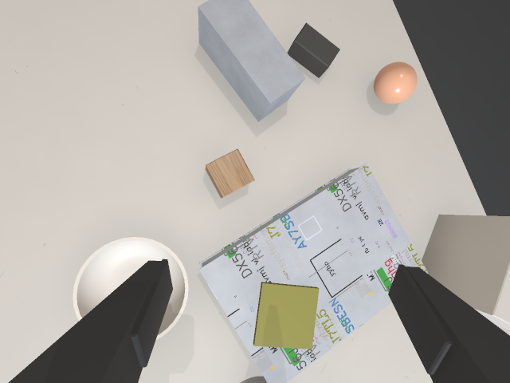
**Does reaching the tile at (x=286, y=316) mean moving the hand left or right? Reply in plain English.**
Right, I think.

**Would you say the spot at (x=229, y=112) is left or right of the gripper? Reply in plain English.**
Easy: left.

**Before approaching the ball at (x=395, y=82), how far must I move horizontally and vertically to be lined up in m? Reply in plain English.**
Shift 0.132 m to the right and 0.034 m up.

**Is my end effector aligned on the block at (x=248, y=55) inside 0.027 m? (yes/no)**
No

